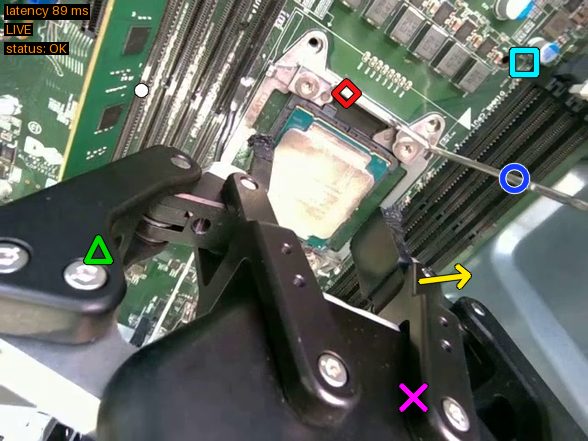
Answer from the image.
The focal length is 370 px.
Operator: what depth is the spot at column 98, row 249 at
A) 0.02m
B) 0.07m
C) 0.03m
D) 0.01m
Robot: B) 0.07m
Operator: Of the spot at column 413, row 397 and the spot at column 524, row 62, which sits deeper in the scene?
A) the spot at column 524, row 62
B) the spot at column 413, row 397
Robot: A) the spot at column 524, row 62
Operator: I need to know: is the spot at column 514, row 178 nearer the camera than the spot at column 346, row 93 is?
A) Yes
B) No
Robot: A) Yes
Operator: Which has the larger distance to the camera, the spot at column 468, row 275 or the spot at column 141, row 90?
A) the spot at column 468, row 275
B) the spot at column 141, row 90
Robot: A) the spot at column 468, row 275
